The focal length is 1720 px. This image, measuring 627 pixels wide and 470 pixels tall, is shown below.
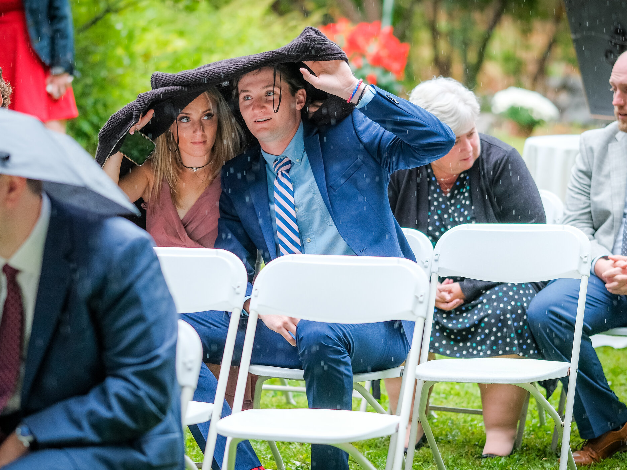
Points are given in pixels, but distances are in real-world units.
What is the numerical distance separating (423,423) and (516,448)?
1.58 m

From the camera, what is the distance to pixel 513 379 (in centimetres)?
650

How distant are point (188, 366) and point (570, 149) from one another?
861cm

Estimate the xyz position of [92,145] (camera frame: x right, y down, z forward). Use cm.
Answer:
(-201, -82, 1558)

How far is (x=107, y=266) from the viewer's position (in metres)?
4.02

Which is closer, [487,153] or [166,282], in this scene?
[166,282]

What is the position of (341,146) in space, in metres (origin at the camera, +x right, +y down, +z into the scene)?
(0.12, -0.39, 7.52)

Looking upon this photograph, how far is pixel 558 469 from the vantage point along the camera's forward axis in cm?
804

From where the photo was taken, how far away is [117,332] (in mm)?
4016

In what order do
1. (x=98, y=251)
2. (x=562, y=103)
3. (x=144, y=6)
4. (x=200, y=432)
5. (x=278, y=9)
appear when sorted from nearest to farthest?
(x=98, y=251)
(x=200, y=432)
(x=144, y=6)
(x=278, y=9)
(x=562, y=103)

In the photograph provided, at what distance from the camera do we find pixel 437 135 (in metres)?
7.14

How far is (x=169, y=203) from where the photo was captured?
7.92 m

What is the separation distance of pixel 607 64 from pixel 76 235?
8.21 metres

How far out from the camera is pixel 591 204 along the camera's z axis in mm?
9252

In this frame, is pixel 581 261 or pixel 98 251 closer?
pixel 98 251

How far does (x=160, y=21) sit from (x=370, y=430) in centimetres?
1628

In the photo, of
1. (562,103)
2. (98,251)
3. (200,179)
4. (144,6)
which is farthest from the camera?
(562,103)

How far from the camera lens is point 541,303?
8.21 metres

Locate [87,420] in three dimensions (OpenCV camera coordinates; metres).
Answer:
(-0.52, 0.43, 3.94)

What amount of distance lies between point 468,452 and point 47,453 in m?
5.07

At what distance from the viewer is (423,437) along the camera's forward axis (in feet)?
29.6

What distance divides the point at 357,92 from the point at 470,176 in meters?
1.87

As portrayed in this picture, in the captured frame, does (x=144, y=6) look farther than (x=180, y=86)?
Yes
